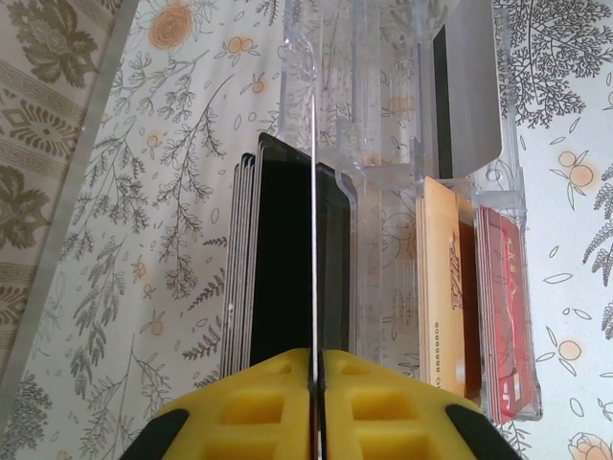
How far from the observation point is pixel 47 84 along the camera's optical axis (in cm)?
29.2

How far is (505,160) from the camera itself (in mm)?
206

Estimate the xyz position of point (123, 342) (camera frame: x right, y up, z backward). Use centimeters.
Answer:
(-12.7, -7.6, -25.1)

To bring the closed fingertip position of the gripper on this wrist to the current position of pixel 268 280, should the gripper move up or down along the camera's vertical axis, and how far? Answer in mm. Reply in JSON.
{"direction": "up", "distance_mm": 20}

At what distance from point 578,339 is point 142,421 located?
0.833ft

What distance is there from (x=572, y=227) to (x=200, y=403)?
0.202 meters

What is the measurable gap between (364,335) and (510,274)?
8.3 cm

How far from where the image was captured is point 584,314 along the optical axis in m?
0.182

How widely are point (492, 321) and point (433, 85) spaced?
0.140 meters

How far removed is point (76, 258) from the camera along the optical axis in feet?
0.908

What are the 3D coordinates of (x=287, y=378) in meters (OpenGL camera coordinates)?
(-0.004, -0.030, -0.075)

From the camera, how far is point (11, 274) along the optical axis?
0.289 meters

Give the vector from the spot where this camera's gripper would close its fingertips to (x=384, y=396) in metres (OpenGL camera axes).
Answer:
(0.012, 0.003, 0.023)

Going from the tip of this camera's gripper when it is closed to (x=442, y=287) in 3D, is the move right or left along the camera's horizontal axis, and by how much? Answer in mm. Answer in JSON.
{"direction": "right", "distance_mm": 49}

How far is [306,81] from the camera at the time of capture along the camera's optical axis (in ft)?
0.822

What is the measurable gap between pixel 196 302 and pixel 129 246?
2.73 inches

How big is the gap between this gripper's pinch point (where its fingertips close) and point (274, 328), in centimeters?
2.3

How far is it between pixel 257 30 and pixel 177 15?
77mm

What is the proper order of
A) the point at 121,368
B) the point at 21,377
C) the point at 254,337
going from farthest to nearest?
the point at 21,377 > the point at 121,368 > the point at 254,337

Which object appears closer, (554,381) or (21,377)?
(554,381)

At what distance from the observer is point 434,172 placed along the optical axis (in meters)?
0.212

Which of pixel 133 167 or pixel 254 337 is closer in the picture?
pixel 254 337

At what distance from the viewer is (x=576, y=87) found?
0.203m

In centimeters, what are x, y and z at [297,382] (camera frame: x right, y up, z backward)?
(-0.2, -3.0, -7.3)

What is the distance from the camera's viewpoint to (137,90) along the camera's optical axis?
293mm

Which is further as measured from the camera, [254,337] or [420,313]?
[420,313]

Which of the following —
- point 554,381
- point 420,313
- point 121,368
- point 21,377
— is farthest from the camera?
point 21,377
